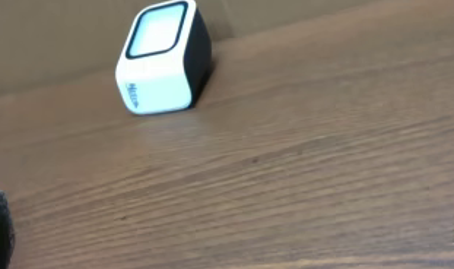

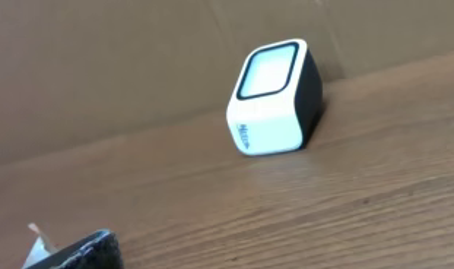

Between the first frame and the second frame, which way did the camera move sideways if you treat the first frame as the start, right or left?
left
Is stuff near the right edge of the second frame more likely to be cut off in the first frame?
no
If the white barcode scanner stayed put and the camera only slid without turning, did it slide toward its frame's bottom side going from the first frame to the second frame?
no
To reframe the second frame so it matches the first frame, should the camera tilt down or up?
down
